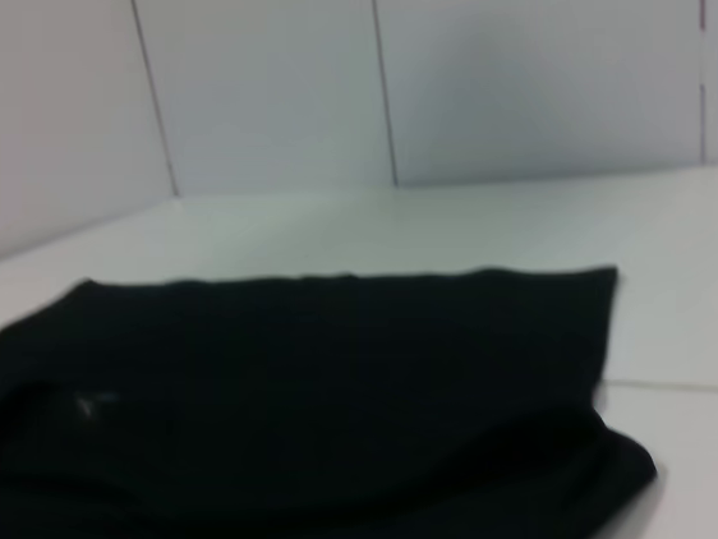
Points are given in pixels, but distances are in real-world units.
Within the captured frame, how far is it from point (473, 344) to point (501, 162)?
556 mm

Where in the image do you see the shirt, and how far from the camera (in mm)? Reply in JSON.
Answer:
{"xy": [299, 394], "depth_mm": 482}

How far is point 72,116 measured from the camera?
1.06 meters

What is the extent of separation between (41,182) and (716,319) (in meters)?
0.85

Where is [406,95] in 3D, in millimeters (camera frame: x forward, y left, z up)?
(1045, -64, 235)

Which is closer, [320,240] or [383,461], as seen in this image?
[383,461]

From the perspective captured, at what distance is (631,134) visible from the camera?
3.117ft

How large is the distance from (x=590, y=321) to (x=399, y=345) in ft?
0.43

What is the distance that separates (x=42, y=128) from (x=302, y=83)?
1.151 ft

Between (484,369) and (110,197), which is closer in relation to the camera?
(484,369)

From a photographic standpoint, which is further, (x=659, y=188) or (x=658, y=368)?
(x=659, y=188)

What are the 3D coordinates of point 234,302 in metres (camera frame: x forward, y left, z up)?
(0.699, 0.113, -0.030)

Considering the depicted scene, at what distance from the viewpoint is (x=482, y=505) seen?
1.102 feet

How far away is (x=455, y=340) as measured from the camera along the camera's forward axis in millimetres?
524

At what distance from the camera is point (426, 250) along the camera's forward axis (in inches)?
30.10

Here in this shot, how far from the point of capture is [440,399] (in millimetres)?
443

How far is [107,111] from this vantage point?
110.5 centimetres

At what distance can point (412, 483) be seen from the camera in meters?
0.36
